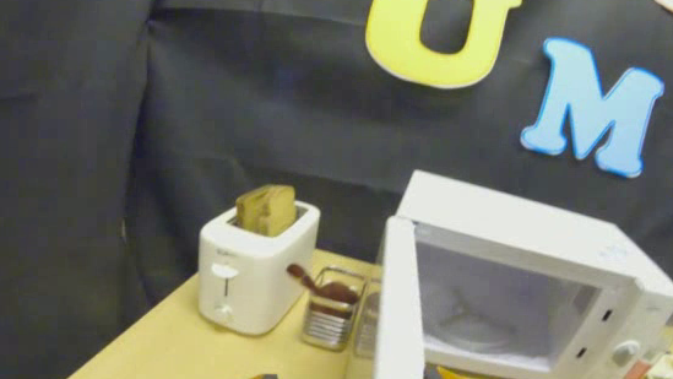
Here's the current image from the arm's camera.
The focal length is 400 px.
Along the camera's viewing axis, the bread slice near column 266, row 210 is 57.7 cm out.
Along the camera's viewing axis, the surface at column 645, row 102 is 75.6 cm out.
Along the camera's viewing axis, the surface at column 300, row 189 is 90.6 cm out.
Along the camera's viewing axis, the surface at column 294, row 345 is 54.4 cm out.
Along the camera's viewing axis, the surface at column 368, row 187 is 89.4 cm out.
Along the camera's viewing axis, the surface at column 476, row 102 is 83.9 cm out.
From the lens, the surface at column 570, row 87 is about 79.6 cm away.
The surface at column 169, row 59 sits 83.4 cm from the camera.
